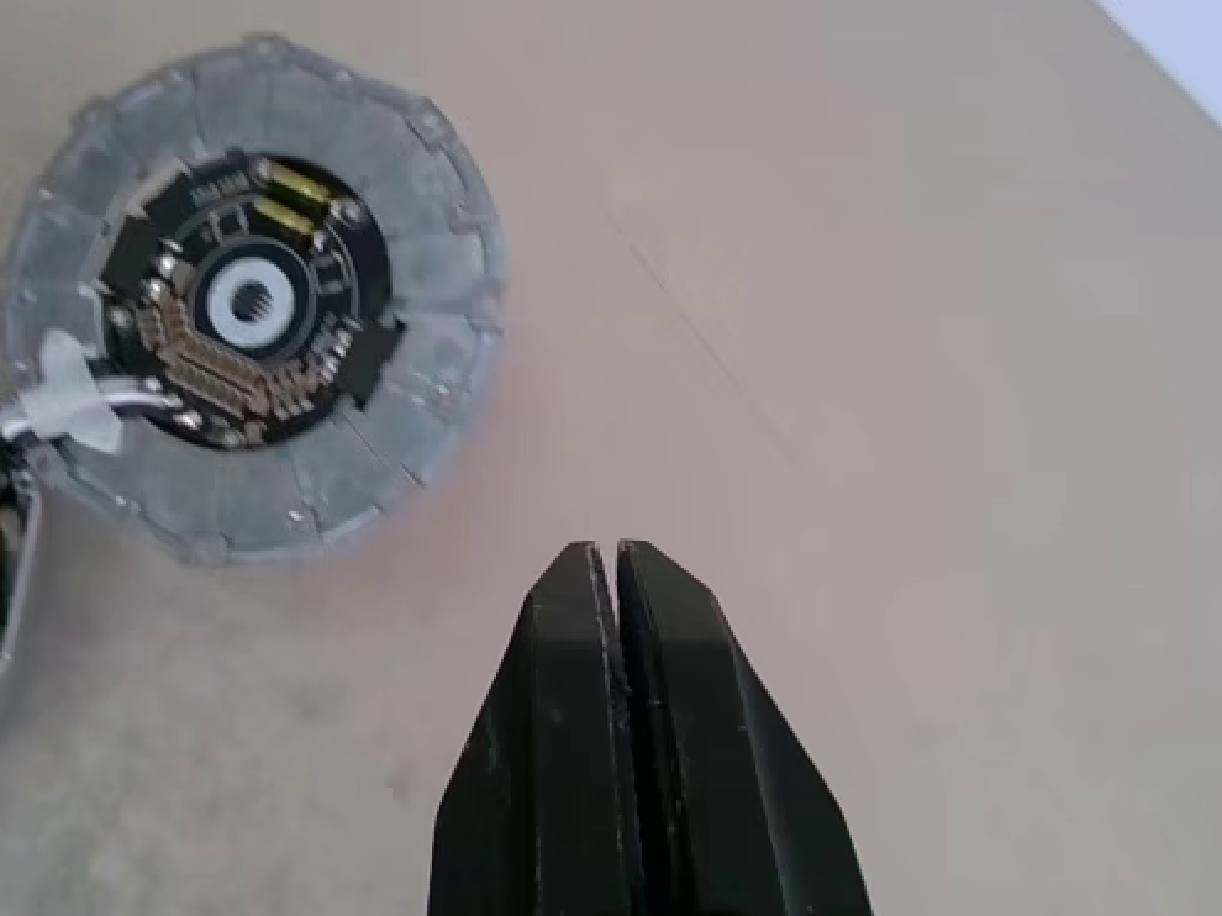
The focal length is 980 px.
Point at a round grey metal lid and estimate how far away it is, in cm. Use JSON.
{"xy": [260, 233], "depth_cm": 16.9}
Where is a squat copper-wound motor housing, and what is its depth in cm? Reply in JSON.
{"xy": [250, 282], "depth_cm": 16.7}
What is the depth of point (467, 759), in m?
0.073
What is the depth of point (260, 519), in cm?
15.8
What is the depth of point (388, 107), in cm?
16.6
